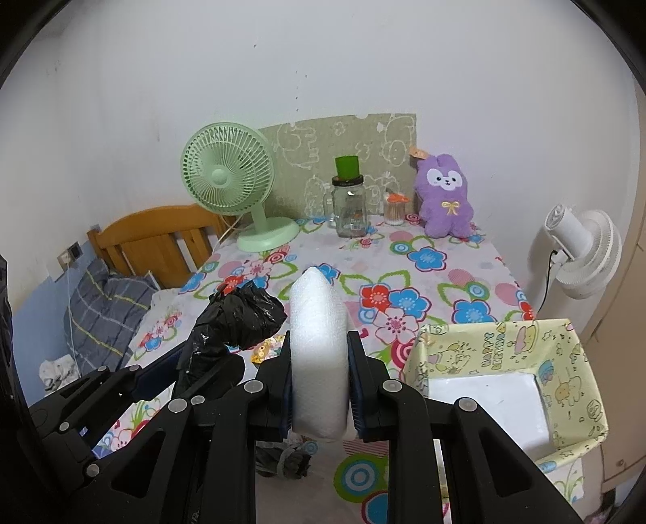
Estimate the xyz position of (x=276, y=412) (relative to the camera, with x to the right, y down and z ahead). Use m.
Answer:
(-0.014, 0.043, 0.070)

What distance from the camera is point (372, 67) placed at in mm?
442

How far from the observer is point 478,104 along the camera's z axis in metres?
0.433

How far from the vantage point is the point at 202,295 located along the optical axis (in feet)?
1.590

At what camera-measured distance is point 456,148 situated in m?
0.526

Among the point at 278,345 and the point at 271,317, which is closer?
the point at 271,317

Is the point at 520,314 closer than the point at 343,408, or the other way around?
the point at 343,408

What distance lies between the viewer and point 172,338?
388mm

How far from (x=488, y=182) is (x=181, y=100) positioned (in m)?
0.946

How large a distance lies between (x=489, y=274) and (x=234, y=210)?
1.820 feet

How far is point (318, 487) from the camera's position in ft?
0.607

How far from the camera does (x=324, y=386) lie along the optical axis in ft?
0.271

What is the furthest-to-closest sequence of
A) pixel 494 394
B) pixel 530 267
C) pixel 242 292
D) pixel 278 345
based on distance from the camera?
pixel 530 267, pixel 278 345, pixel 494 394, pixel 242 292

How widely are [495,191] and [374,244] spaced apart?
0.427m

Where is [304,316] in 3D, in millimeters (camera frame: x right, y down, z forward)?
(-7, 16, 97)

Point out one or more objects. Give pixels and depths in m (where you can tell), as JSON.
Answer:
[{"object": "folded white foam sheet", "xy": [319, 323], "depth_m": 0.093}, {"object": "yellow paper-lined box", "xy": [565, 363]}]

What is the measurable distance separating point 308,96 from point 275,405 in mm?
671

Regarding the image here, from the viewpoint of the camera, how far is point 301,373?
8.6 centimetres
